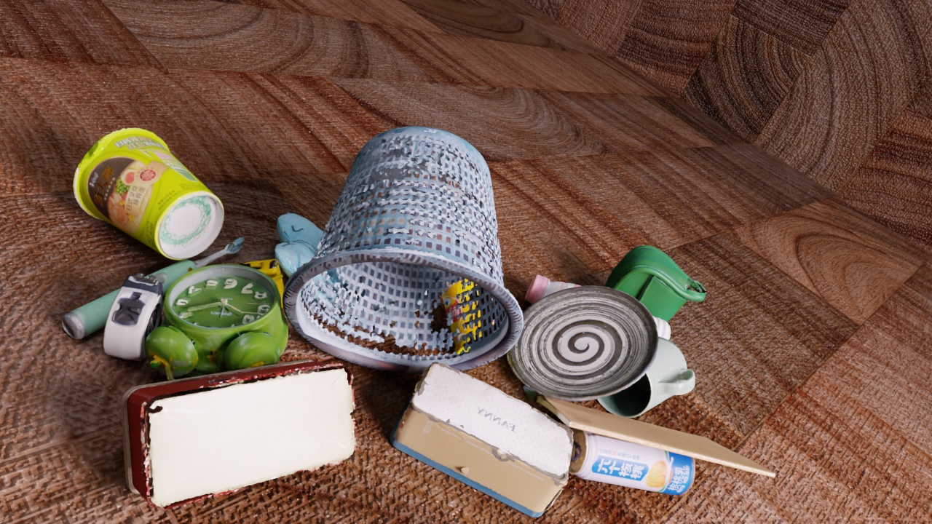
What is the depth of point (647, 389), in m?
0.78
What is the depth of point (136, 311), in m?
0.58
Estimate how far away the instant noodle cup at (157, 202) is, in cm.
70.4
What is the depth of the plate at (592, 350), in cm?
79.8
